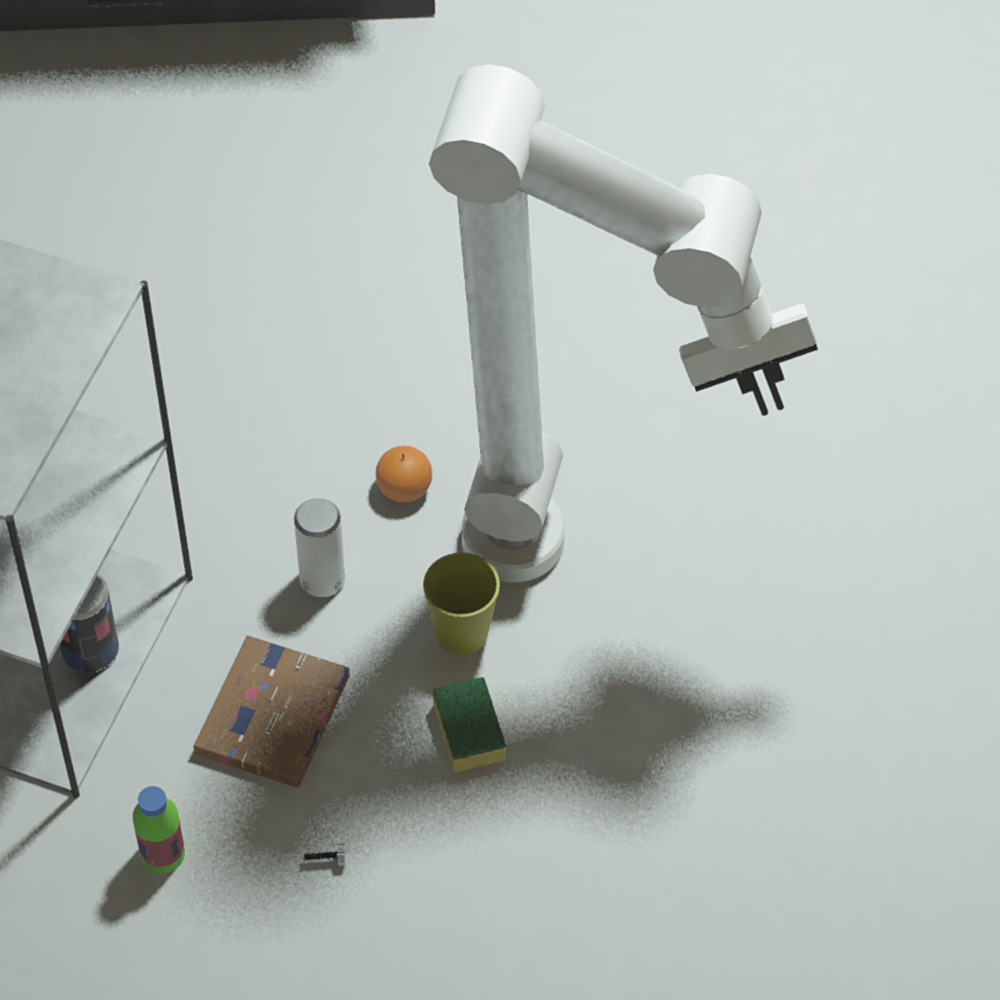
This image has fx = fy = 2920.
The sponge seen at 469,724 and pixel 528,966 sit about 0.9 feet from each other.
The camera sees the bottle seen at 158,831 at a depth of 10.2 feet.
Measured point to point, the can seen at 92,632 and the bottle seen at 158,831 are 0.9 feet apart.
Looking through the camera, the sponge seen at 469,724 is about 10.6 feet away.
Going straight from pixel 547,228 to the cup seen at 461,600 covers 1.9 feet.
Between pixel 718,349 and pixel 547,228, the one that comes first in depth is pixel 718,349.
